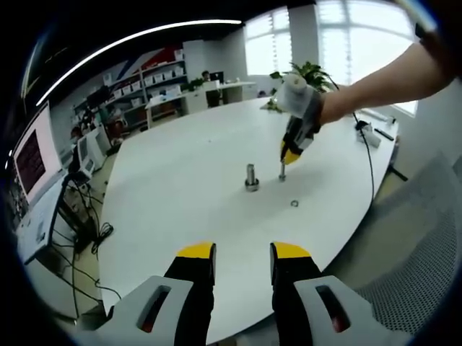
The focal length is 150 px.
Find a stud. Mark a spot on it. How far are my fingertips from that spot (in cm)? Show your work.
Where the fingertips would meet: pixel (237, 235), depth ≈ 12.4 cm
Stud: pixel (251, 176), depth ≈ 35.6 cm
Ahead = object depth - fingertip depth = 35.6 - 12.4 = 23.2 cm
Right of the fingertips ≈ 2.9 cm
Down from the fingertips ≈ -4.9 cm
Distance = √(ahead² + right² + down²) = √(23.2² + 2.9² + (-4.9)²) = 23.9 cm
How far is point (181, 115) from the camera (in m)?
3.672
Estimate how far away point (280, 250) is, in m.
0.091
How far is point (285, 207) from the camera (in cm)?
32.4
